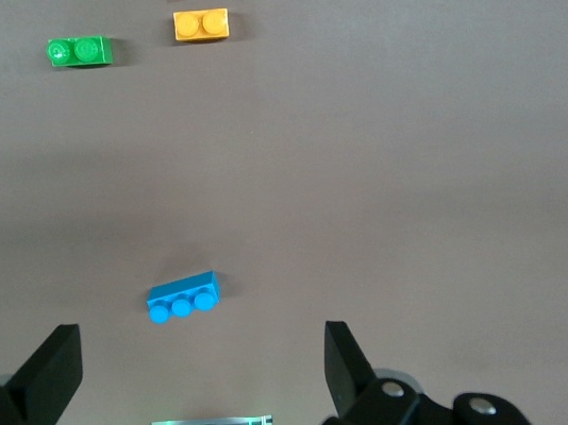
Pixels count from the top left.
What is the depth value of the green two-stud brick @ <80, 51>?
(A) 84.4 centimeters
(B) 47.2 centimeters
B
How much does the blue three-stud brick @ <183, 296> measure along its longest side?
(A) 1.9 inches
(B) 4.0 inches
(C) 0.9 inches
B
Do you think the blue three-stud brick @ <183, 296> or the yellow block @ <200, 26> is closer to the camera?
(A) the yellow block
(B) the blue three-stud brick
A
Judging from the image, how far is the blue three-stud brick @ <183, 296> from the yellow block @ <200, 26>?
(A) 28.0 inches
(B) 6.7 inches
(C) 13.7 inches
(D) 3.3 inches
C
